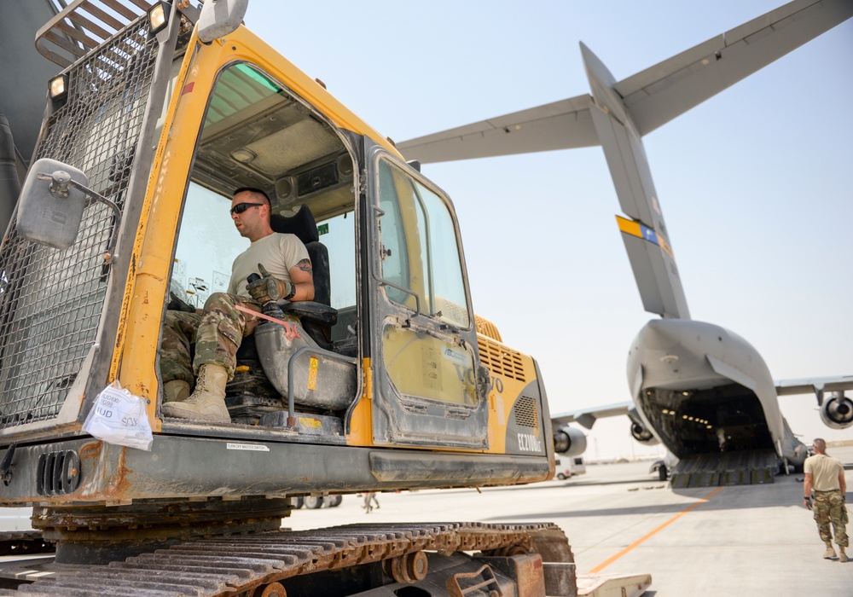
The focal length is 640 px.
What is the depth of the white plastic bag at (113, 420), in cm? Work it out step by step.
Edge pixels: (89, 412), (152, 441)
Real size ≈ 22.1 cm
Size in pixels = √((152 − 89)² + (441 − 412)²) = 69 px
Distance from the camera = focal length × real size / size in pixels = 640 × 22.1 / 69 = 205.0 cm
